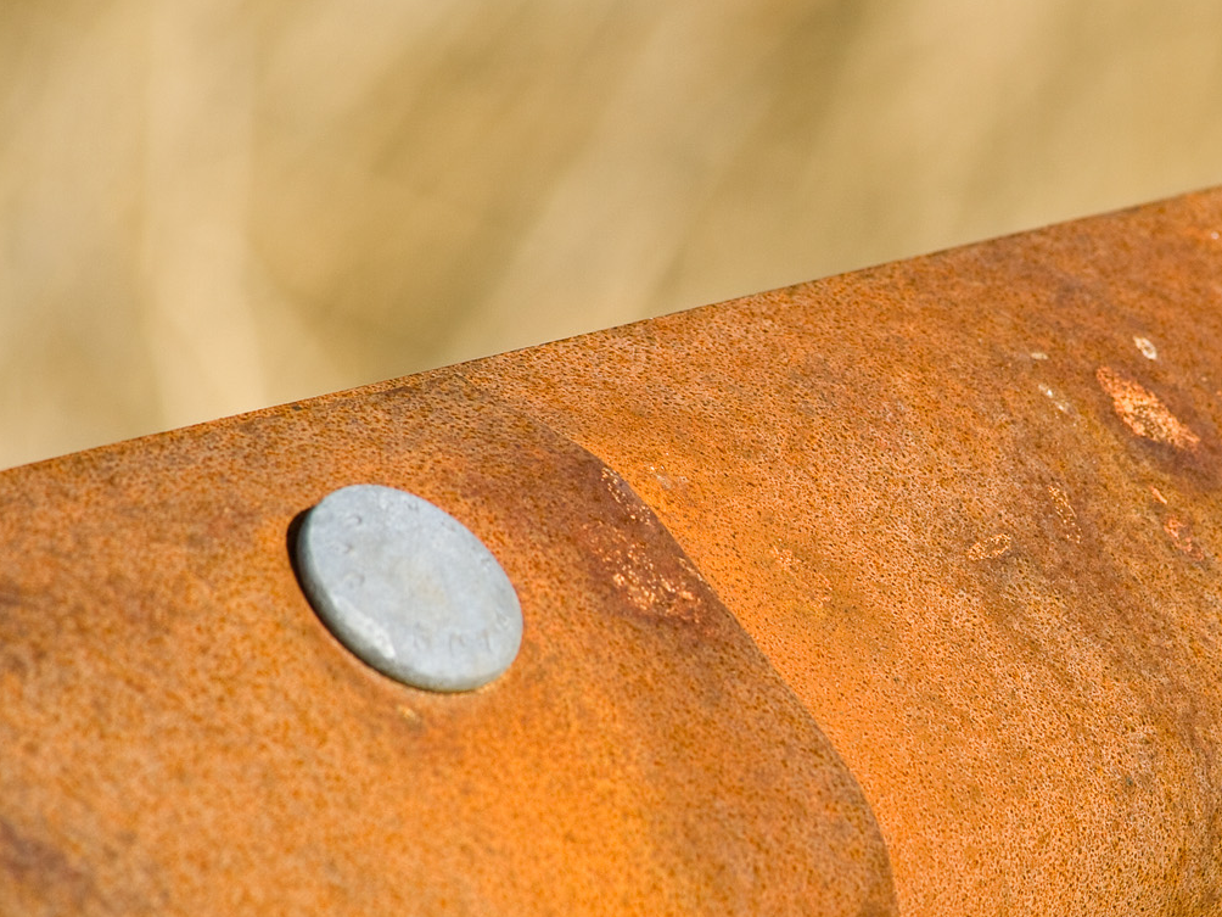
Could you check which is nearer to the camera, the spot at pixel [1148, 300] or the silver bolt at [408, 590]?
the silver bolt at [408, 590]

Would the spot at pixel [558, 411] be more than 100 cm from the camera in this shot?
no

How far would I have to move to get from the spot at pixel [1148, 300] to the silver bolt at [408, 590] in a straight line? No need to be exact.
approximately 15 cm

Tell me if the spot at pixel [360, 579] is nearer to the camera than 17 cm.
no

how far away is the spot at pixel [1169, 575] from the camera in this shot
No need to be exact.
approximately 46 cm

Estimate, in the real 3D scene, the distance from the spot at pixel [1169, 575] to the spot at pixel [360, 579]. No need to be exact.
approximately 12 cm

